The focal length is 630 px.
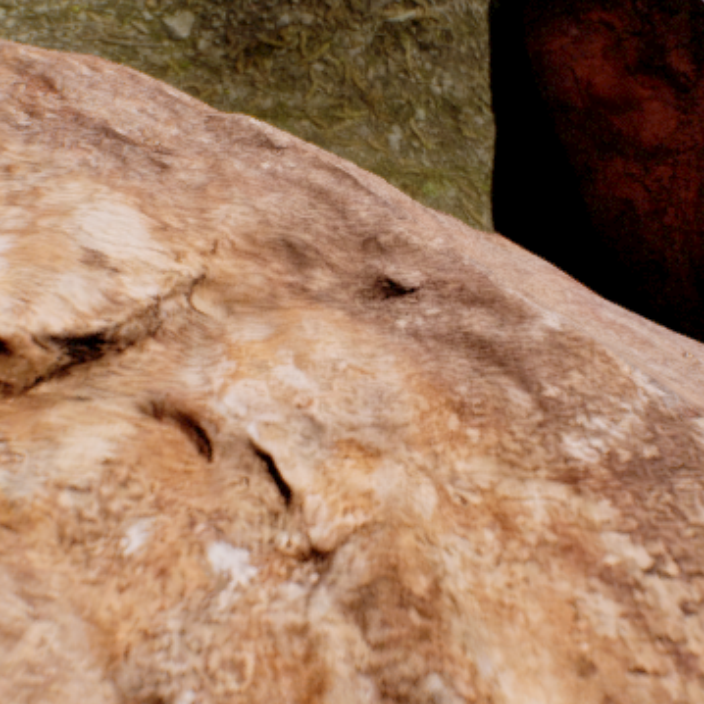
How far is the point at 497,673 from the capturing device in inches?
425

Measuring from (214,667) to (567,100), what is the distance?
24825 millimetres

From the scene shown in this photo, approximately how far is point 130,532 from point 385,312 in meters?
7.51

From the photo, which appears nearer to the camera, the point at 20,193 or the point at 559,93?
the point at 20,193

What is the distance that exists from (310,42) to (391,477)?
1857 cm

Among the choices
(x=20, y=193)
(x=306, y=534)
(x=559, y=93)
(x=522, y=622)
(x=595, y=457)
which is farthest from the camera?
(x=559, y=93)

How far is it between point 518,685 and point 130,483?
298 inches

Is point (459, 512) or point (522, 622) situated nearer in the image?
point (522, 622)

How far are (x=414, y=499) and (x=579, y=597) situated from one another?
3.31m

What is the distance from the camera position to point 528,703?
10.5 m

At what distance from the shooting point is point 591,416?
1374cm

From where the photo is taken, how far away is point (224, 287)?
16.0 metres

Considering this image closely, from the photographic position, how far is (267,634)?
36.3ft

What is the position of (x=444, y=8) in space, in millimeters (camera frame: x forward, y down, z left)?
(25495, -15124, -4055)

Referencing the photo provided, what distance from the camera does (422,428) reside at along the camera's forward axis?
45.0 feet

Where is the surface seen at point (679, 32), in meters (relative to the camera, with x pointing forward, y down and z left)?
(22.60, -12.69, -13.01)

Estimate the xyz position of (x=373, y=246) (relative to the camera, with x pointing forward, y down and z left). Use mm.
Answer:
(17526, -3091, -642)

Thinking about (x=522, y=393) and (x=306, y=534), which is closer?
(x=306, y=534)

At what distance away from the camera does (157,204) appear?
16.6m

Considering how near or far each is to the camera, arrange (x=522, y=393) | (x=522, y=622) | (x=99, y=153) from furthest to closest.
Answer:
(x=99, y=153) → (x=522, y=393) → (x=522, y=622)

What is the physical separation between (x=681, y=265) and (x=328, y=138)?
14066 millimetres

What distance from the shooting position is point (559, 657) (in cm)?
1092

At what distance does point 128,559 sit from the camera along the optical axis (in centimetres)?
1169
